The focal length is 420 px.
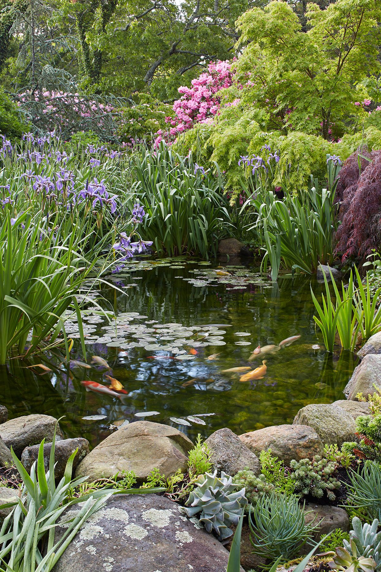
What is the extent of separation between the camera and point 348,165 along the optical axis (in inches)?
186

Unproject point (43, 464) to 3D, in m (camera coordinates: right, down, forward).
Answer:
(-0.42, 0.51, 1.20)

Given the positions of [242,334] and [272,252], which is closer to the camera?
[242,334]

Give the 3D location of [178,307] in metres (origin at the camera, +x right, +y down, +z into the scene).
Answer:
(-0.12, 0.21, 4.02)

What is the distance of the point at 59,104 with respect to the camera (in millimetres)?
10742

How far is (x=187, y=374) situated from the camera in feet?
8.67

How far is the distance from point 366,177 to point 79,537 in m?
3.95

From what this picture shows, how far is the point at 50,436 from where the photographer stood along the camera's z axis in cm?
176

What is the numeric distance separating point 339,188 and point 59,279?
3.71 meters

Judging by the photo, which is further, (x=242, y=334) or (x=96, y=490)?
(x=242, y=334)

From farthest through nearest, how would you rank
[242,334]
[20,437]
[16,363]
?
1. [242,334]
2. [16,363]
3. [20,437]

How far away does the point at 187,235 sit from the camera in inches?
253

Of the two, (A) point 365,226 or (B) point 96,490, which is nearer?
(B) point 96,490

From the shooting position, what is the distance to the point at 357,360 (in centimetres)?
292

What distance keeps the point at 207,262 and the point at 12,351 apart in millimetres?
3614

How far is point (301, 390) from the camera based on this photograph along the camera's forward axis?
2.49 metres

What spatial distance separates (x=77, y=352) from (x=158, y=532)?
194cm

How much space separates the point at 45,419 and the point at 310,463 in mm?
1082

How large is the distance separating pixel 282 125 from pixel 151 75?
41.8 feet

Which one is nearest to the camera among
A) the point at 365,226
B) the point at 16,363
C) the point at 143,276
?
the point at 16,363

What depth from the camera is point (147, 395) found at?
2385mm

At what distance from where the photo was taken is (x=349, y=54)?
611 centimetres

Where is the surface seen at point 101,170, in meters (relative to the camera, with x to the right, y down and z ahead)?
(-1.23, -1.59, 5.79)
